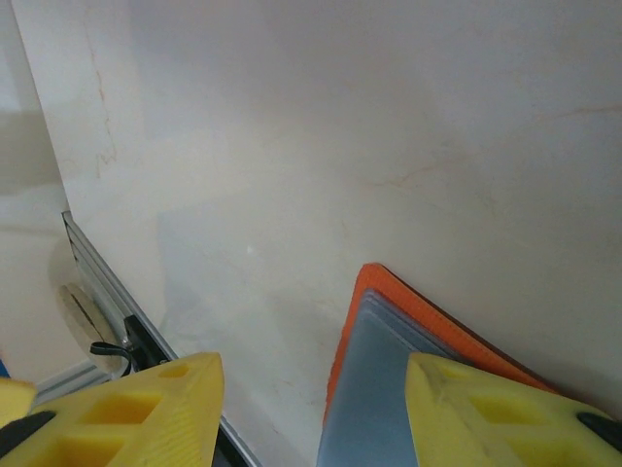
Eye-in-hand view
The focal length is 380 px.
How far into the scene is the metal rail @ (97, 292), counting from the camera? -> About 47.6 cm.
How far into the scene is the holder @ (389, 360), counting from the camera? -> About 11.4 cm.
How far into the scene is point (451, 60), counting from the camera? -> About 7.9 cm.
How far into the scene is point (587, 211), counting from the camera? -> About 7.0 cm.
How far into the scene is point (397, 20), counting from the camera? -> About 8.5 cm.
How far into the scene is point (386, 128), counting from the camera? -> About 9.7 cm.
